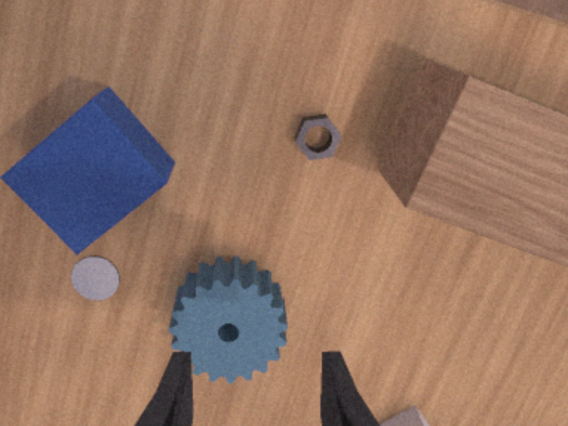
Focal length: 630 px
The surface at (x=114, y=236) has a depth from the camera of 267 mm.
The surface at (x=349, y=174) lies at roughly 264 mm from the camera.
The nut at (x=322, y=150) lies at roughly 253 mm from the camera.
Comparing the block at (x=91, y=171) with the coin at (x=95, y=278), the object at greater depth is the coin.
